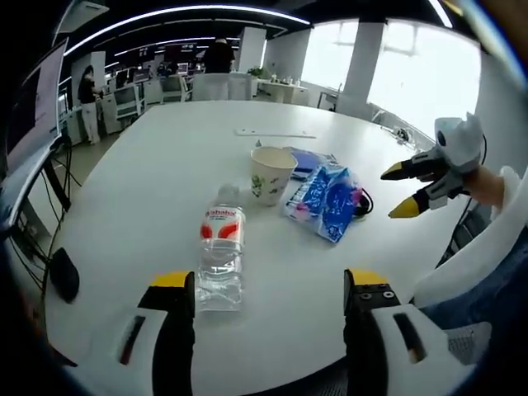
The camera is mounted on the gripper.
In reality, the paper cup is 5.8cm wide.
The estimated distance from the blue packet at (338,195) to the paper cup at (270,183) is 13.0cm.
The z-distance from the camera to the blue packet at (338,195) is 29.7cm.
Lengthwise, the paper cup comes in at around 9.8cm.
